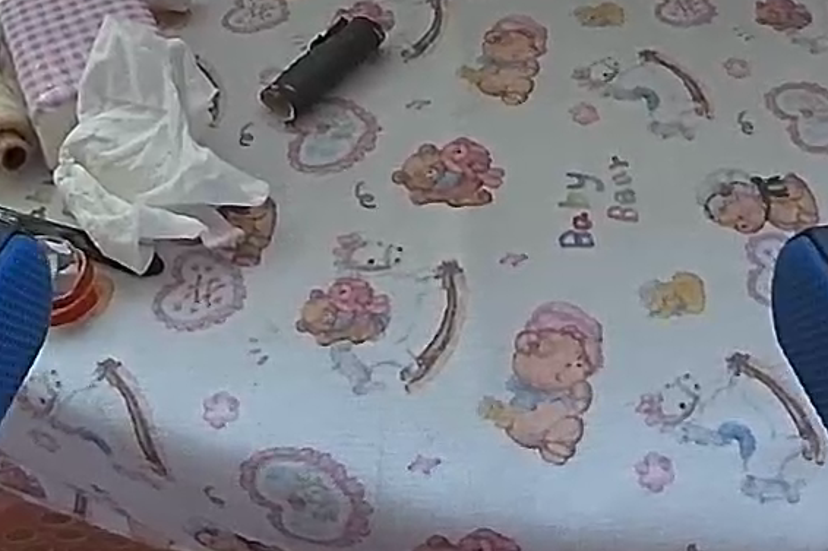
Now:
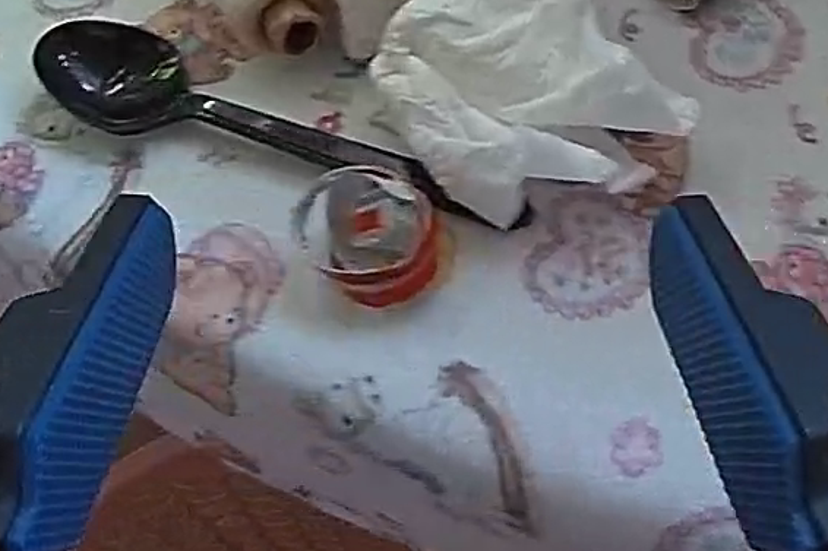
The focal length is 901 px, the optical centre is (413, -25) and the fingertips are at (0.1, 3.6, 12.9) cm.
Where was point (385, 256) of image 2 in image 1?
[53, 291]
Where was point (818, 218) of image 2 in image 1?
[367, 259]
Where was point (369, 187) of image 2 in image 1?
[42, 248]
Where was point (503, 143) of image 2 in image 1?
[126, 216]
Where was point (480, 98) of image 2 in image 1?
[119, 189]
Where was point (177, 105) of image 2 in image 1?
out of view
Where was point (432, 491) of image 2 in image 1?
[105, 452]
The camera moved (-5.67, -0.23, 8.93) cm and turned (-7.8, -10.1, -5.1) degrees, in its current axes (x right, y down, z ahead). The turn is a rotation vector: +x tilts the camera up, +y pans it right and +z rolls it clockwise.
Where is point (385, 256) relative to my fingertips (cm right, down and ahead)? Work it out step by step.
In image 1: (53, 291)
Lens distortion: too large to triangulate
Estimated depth ≈ 15.5 cm
Right of the camera ≈ -0.5 cm
Down from the camera ≈ 5.0 cm
Offset = (right, down, depth) - fingertips = (-0.5, 5.0, 15.5) - (0.1, 3.6, 12.9) = (-0.6, 1.4, 2.6) cm
Between the fingers? no
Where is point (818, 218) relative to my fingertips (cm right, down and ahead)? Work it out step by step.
In image 1: (367, 259)
Lens distortion: too large to triangulate
Estimated depth ≈ 16.4 cm
Right of the camera ≈ 8.2 cm
Down from the camera ≈ 4.9 cm
Offset = (right, down, depth) - fingertips = (8.2, 4.9, 16.4) - (0.1, 3.6, 12.9) = (8.1, 1.3, 3.5) cm
Between the fingers? no
